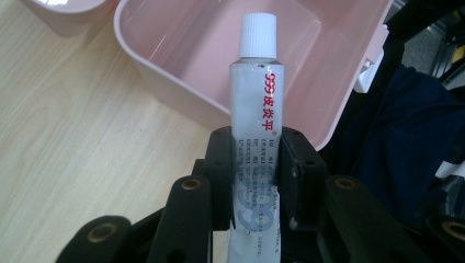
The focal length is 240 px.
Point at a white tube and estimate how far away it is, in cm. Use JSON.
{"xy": [257, 110], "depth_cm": 9.6}
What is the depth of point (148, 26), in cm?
20.7
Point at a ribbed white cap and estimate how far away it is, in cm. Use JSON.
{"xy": [258, 34], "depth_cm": 9.4}
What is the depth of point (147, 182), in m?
0.25
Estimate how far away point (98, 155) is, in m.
0.24
